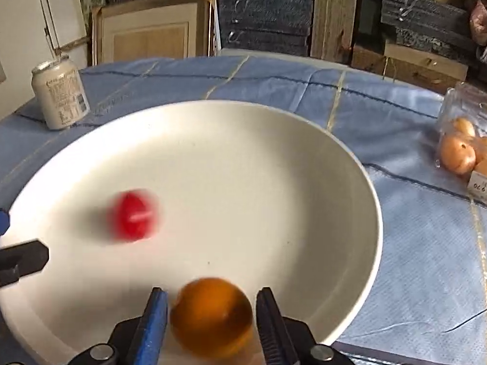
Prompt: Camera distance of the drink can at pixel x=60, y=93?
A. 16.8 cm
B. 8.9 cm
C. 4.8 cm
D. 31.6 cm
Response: D. 31.6 cm

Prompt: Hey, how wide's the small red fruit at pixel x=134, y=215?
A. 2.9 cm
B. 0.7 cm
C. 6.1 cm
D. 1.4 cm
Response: A. 2.9 cm

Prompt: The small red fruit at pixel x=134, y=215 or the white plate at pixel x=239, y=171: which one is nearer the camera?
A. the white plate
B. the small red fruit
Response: B. the small red fruit

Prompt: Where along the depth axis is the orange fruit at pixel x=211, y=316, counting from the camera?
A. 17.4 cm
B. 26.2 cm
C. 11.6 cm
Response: C. 11.6 cm

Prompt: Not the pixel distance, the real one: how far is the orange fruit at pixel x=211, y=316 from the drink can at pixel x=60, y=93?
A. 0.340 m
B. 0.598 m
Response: A. 0.340 m

